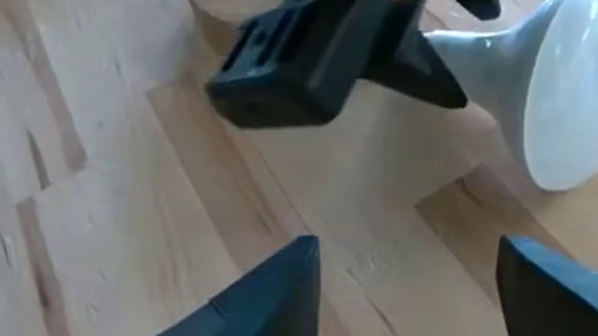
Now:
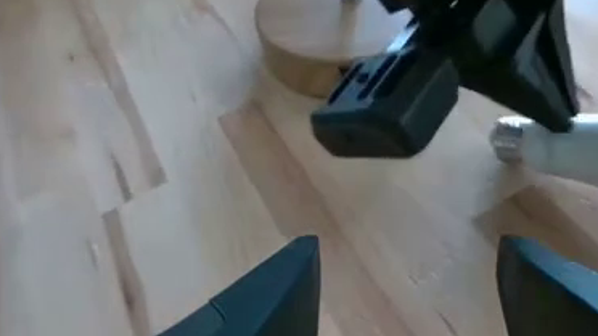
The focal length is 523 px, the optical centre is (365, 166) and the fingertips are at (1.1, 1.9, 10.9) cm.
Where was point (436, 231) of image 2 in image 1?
[376, 219]
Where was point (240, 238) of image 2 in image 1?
[167, 230]
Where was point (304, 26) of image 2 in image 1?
out of view
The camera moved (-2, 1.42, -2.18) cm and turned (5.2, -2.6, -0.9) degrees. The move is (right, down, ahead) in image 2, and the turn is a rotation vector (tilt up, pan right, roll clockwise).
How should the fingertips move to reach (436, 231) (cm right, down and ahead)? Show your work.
Same point in image 1: (376, 219)
Lens distortion: small
Without the rotation = (376, 219) rotated by (-5.2, 2.6, 0.9) degrees = (399, 268)
Parallax in x = 399 - 436 = -37 px
Pixels from centre = 399 - 365 = 34 px
Depth = (focal length * move right - pixels from centre * move ahead) / parallax = (523 * (-2) - 34 * (-2.18)) / (-37) = (-1046 - (-74.12)) / (-37) = -971.88 / (-37) = 26.3 cm
Right of the camera = (x - centre x) * depth / focal length = (436 - 365) * 26.3 / 523 = 3.6 cm
Down from the camera = (y - centre y) * depth / focal length = (231 - 166) * 26.3 / 523 = 3.3 cm
From the fingertips = (right, down, depth) - fingertips = (3.6, 3.3, 26.3) - (1.1, 1.9, 10.9) = (2.5, 1.4, 15.4) cm
Between the fingers? no
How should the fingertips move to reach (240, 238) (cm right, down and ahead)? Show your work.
Same point in image 1: (167, 230)
Lens distortion: small
Without the rotation = (167, 230) rotated by (-5.2, 2.6, 0.9) degrees = (190, 274)
Parallax in x = 190 - 240 = -50 px
Pixels from centre = 190 - 365 = -175 px
Depth = (focal length * move right - pixels from centre * move ahead) / parallax = (523 * (-2) - (-175) * (-2.18)) / (-50) = (-1046 - 381.5) / (-50) = -1427.5 / (-50) = 28.6 cm
Right of the camera = (x - centre x) * depth / focal length = (240 - 365) * 28.6 / 523 = -6.8 cm
Down from the camera = (y - centre y) * depth / focal length = (238 - 166) * 28.6 / 523 = 3.9 cm
From the fingertips = (right, down, depth) - fingertips = (-6.8, 3.9, 28.6) - (1.1, 1.9, 10.9) = (-7.9, 2.0, 17.7) cm
Between the fingers? no
